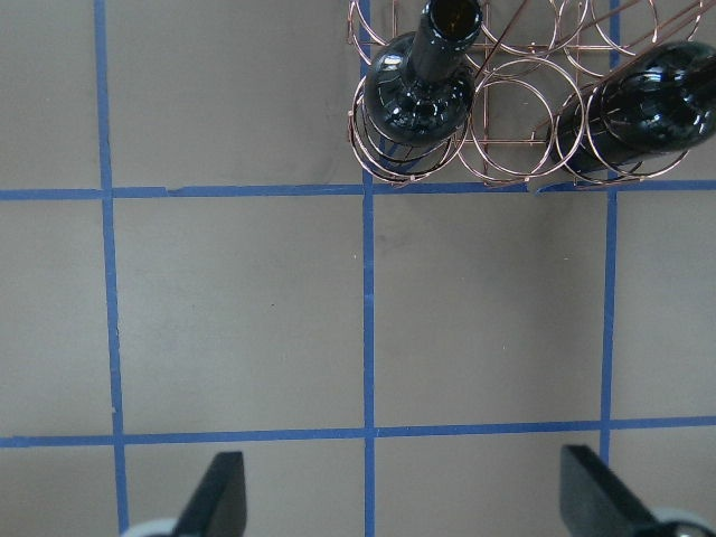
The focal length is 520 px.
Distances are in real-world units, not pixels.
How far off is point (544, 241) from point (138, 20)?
432mm

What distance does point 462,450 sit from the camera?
518 mm

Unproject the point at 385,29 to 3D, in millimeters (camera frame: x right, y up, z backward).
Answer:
(19, 219, -481)

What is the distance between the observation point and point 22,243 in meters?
0.485

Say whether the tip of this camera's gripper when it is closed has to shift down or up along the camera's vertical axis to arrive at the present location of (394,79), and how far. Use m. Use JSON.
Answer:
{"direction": "up", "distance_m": 0.173}

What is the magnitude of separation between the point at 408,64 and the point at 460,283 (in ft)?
0.835

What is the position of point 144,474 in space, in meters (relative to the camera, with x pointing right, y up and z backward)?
(-0.217, -0.207, -0.509)

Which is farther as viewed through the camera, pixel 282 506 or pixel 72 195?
pixel 282 506

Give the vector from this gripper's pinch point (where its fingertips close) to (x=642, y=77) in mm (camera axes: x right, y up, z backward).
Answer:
(173, 184, -180)

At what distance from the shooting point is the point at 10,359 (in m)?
0.493

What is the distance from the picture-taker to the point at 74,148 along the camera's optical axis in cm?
47.9

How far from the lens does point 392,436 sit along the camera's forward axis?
1.688 ft

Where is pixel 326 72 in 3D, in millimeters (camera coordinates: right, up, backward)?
(-36, 180, -482)

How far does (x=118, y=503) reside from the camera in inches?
20.08

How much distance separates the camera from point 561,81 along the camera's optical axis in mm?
490

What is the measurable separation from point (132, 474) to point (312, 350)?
0.217 meters

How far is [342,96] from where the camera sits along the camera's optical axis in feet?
1.588

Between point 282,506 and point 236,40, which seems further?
point 282,506

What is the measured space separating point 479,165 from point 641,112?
0.559ft

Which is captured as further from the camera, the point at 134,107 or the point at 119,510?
the point at 119,510

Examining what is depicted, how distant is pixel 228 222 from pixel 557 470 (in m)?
0.411

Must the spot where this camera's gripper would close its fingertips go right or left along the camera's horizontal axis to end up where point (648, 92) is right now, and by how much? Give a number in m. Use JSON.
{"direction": "right", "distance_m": 0.174}

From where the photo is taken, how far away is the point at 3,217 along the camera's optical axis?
18.97 inches

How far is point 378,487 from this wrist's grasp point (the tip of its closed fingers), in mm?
394

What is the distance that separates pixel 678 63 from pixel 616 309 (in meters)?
0.259
